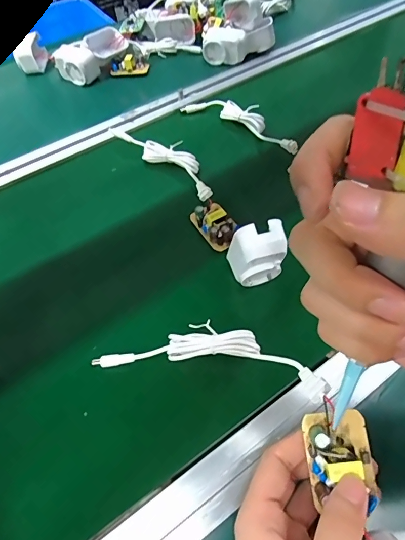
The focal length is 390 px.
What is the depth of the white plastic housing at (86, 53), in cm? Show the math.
Opposite edges: (62, 78), (114, 27)
True span ~ 12.1 cm
Apparent span = sqrt((114 - 62)**2 + (78 - 27)**2) = 73 px
Distance from the camera = focal length * true span / apparent span = 390 * 12.1 / 73 = 64.6 cm
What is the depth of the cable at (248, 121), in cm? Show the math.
Opposite edges: (185, 106), (298, 149)
True span ~ 16.4 cm
Apparent span = sqrt((298 - 185)**2 + (149 - 106)**2) = 121 px
Distance from the camera = focal length * true span / apparent span = 390 * 16.4 / 121 = 52.9 cm
